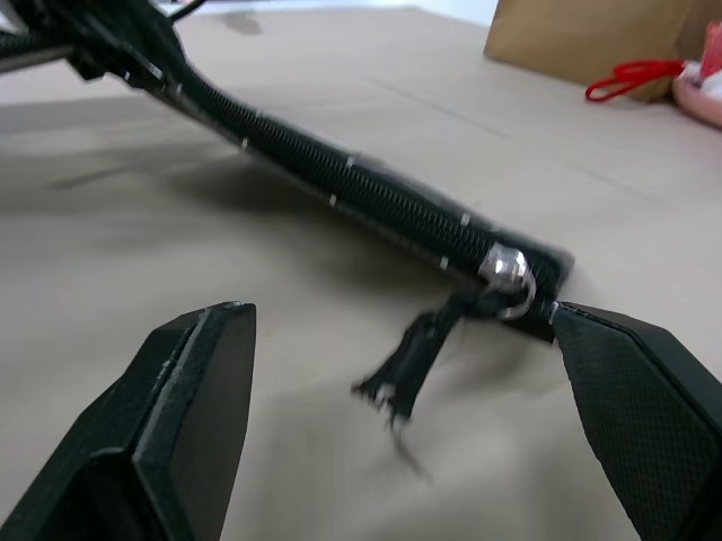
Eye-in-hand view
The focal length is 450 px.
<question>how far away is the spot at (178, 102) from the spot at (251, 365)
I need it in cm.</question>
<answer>Roughly 13.7cm.</answer>
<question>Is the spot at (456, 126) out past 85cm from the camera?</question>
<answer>No</answer>
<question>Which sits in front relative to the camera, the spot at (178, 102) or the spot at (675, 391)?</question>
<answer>Looks like the spot at (675, 391).</answer>
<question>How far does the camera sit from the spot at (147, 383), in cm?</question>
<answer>Depth: 6.2cm.</answer>
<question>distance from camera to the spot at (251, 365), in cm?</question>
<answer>Estimated at 9.5cm.</answer>
